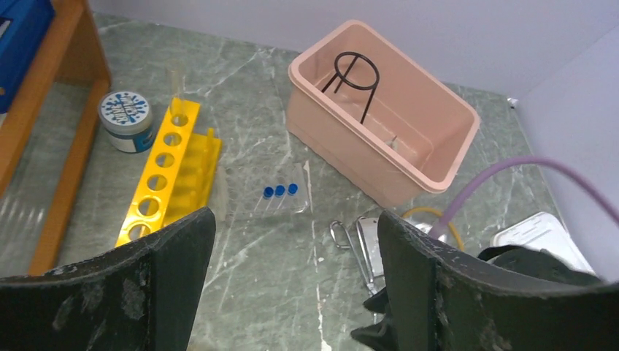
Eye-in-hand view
To line up with the yellow tube rack at x=183, y=193, the gripper should sidestep left.
The blue cap at x=280, y=189, compared to the yellow tube rack at x=183, y=193, appears on the right side in the image.
